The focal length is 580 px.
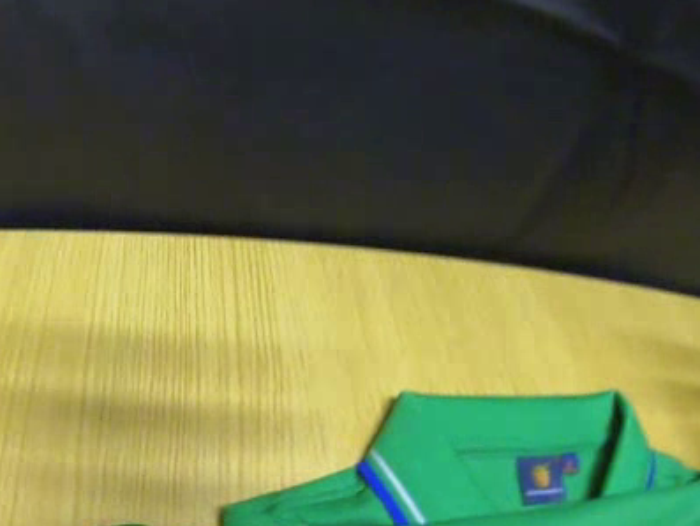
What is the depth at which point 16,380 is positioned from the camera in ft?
0.663

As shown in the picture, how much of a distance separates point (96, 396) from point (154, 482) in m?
0.050

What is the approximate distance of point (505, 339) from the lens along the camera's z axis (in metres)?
0.311

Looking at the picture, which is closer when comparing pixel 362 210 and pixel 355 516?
pixel 355 516

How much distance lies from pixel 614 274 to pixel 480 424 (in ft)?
0.729

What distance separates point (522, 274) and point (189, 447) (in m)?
0.249

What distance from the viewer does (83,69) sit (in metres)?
0.214

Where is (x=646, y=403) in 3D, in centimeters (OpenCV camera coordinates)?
(19.4, 8.3, 31.4)

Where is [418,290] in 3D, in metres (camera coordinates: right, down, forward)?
(0.039, 0.016, 0.318)

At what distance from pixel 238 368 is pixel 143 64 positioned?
0.519ft

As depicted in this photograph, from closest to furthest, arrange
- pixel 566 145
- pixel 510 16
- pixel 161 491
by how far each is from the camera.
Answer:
pixel 161 491 → pixel 510 16 → pixel 566 145

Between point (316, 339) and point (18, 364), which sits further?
point (316, 339)

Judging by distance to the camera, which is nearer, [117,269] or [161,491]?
[161,491]

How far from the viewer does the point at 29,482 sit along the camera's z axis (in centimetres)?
17.1

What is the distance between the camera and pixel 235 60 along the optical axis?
0.760 feet

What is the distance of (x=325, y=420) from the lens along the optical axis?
0.235 meters

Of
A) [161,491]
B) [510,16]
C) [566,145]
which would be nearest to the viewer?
[161,491]

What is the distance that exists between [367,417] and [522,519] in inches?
3.49

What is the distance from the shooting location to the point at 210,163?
0.270 m

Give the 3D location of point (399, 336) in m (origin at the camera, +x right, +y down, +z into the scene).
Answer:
(0.026, 0.041, 0.287)

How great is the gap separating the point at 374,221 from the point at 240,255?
80mm

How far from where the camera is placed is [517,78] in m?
0.266

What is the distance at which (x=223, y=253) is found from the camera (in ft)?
0.965
